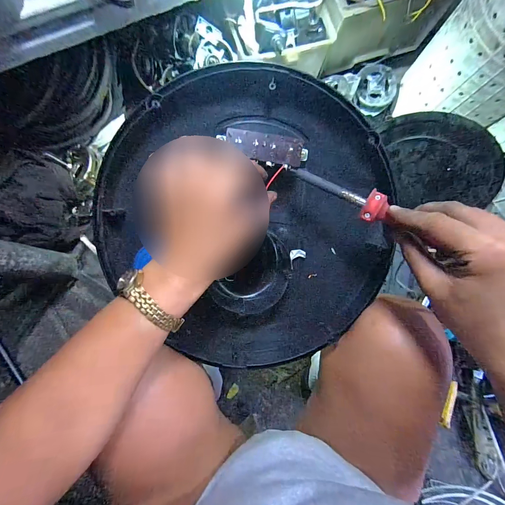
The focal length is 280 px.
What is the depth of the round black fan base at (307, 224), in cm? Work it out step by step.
Edges: (238, 63), (238, 369)
Physical span ≈ 34.8 cm
Span in the image = 369 - 63 = 306 px
Depth = focal length * physical span / span in the image = 280 * 34.8 / 306 = 31.8 cm
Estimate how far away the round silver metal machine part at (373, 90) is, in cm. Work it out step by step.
Edges: (373, 63), (373, 116)
Physical span ≈ 14.2 cm
Span in the image = 116 - 63 = 53 px
Depth = focal length * physical span / span in the image = 280 * 14.2 / 53 = 75.0 cm
